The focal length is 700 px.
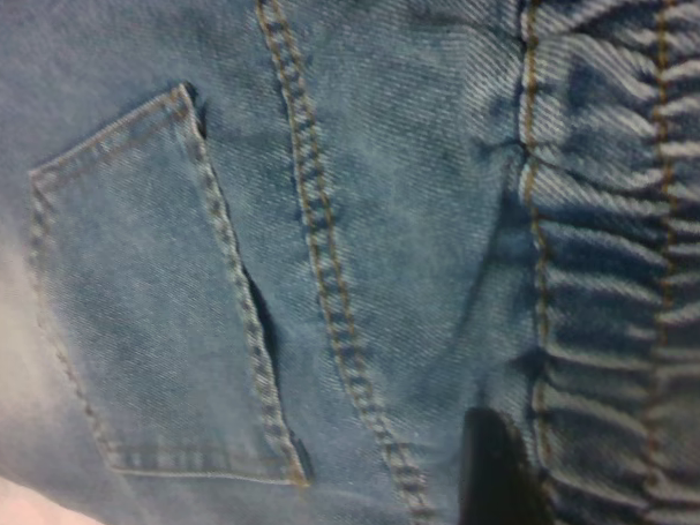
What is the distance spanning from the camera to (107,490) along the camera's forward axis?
0.290m

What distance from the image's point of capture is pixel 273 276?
177 mm

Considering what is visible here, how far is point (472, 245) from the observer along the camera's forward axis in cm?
13.8

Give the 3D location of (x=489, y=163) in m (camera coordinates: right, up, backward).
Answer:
(0.026, 0.018, -0.129)

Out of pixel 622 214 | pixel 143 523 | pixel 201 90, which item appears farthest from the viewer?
pixel 143 523

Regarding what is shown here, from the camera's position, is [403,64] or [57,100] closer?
[403,64]

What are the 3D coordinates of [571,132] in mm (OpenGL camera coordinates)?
(37, 22, -118)

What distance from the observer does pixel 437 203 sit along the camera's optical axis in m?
0.140

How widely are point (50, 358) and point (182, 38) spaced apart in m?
0.165

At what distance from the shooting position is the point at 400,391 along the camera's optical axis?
16.2cm

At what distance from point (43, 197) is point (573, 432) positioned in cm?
19.4

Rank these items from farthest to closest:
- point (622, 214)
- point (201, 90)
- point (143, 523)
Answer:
point (143, 523) > point (201, 90) > point (622, 214)

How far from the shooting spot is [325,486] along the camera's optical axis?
192 mm

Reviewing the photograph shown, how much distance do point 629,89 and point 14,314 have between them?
26.4 centimetres

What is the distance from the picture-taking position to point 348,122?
0.148 metres

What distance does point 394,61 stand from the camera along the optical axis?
5.35 inches

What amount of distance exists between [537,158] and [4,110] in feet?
0.645

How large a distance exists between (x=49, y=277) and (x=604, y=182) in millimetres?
213

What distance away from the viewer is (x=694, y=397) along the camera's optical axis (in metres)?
0.119

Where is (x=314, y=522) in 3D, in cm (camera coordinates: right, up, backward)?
(-1.0, -7.4, -20.1)

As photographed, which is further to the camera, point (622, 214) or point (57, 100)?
point (57, 100)

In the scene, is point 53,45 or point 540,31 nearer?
point 540,31
